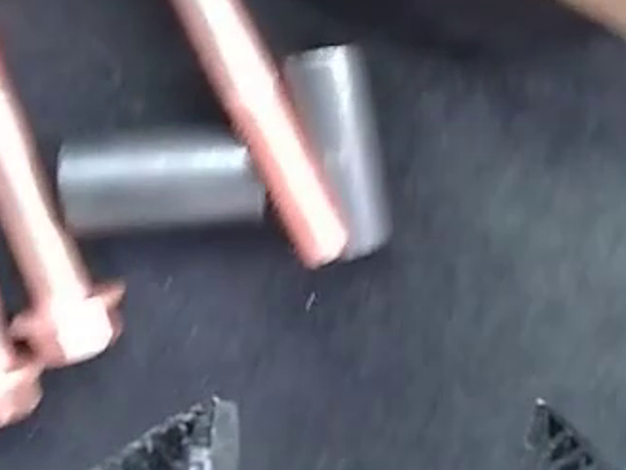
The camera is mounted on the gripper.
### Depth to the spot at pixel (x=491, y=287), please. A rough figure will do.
18 centimeters.

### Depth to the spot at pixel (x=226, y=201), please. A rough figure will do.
16 centimeters.

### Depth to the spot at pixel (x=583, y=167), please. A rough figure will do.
17 centimeters.

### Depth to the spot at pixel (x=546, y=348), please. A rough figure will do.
18 centimeters.

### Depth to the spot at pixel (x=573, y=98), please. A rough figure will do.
17 centimeters.

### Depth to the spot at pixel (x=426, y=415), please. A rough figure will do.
18 centimeters.

